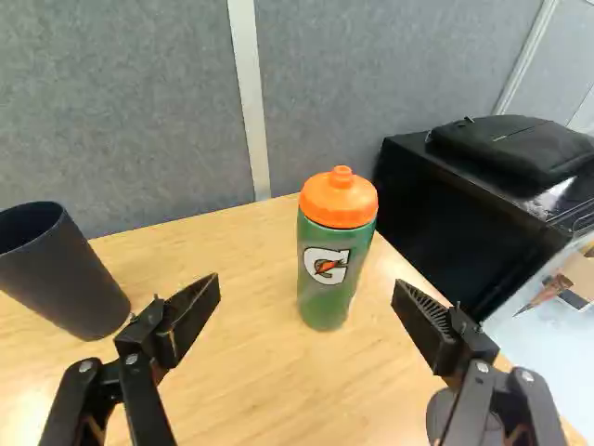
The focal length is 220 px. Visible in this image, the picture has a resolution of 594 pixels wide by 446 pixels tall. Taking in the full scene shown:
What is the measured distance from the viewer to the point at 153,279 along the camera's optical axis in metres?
0.357

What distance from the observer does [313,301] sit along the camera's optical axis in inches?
10.20

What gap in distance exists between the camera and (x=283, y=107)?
461 mm

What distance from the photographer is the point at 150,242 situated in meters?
0.418

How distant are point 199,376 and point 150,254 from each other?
24.7 centimetres

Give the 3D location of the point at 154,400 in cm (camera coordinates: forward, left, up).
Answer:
(8.6, 6.0, -6.7)

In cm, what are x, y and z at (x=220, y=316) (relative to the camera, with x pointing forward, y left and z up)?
(31.2, 12.0, -11.9)

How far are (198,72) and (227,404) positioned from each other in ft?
1.583

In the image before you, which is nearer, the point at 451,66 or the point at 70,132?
the point at 70,132

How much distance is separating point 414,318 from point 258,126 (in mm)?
456

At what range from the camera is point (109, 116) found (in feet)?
1.139

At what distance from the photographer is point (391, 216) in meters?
0.682

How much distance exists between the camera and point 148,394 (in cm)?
8.8

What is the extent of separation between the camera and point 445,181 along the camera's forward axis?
1.575 ft

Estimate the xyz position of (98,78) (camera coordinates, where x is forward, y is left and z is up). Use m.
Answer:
(0.313, 0.305, 0.228)

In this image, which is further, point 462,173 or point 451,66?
point 451,66

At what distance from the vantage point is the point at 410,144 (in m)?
0.579

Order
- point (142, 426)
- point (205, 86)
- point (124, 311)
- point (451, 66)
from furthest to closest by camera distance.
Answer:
point (451, 66) > point (205, 86) > point (124, 311) > point (142, 426)

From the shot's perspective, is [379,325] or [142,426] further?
[379,325]

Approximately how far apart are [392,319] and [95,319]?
15.09 inches

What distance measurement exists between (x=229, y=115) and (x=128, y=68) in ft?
0.524

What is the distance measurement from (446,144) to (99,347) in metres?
0.747

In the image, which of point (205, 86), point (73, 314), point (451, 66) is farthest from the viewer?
point (451, 66)
